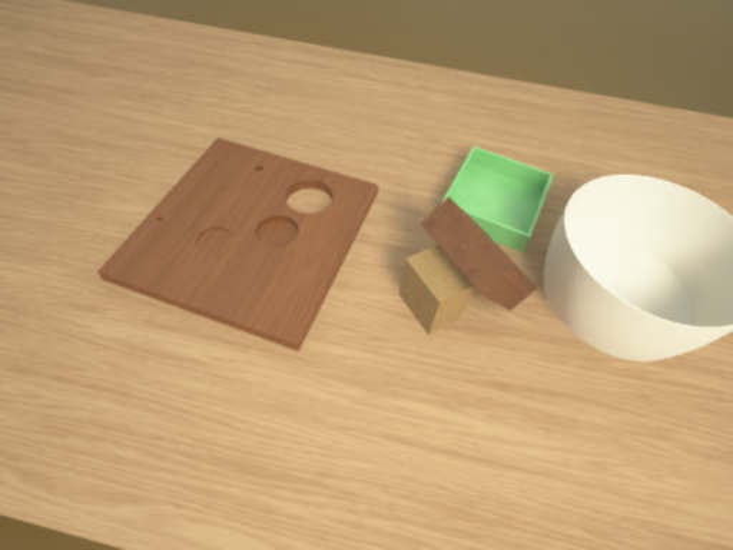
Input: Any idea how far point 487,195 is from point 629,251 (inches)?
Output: 5.9 inches
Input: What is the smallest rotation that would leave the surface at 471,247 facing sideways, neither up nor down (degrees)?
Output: 50 deg
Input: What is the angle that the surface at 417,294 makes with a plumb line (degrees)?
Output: 0 deg
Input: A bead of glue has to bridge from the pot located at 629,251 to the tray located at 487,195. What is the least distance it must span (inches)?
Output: 0.7 inches
